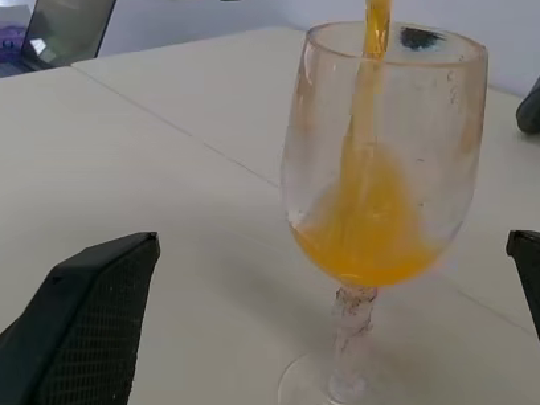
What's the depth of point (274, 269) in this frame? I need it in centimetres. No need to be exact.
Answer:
33 cm
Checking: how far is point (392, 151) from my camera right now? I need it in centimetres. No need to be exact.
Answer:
15 cm
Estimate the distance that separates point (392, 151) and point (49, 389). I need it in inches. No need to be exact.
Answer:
5 in
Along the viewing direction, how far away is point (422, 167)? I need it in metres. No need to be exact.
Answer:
0.16 m
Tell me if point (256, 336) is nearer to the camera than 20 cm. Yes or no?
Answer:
no
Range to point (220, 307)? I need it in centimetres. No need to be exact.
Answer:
30 cm
